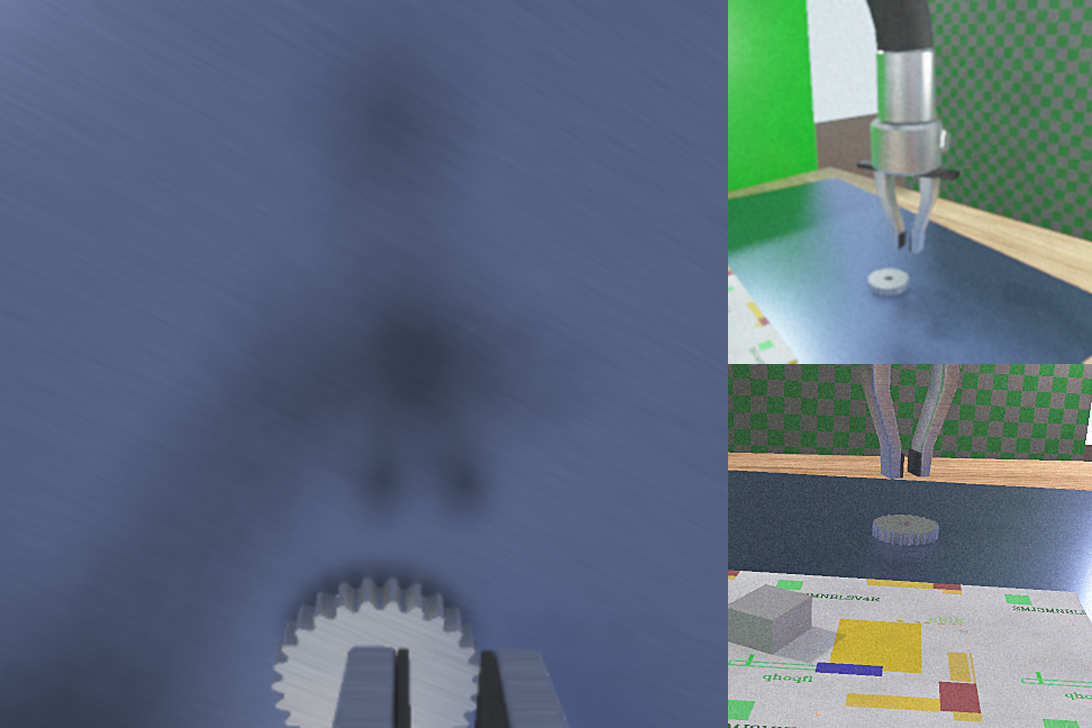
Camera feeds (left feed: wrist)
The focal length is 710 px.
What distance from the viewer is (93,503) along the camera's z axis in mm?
148

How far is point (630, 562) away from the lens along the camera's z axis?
0.487ft

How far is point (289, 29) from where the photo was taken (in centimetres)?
12.0

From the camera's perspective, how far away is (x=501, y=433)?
0.460 ft

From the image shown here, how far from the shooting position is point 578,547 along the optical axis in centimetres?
14.8

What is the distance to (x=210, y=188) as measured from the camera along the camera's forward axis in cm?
12.8

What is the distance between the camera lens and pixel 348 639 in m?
0.15

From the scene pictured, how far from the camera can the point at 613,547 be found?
147mm
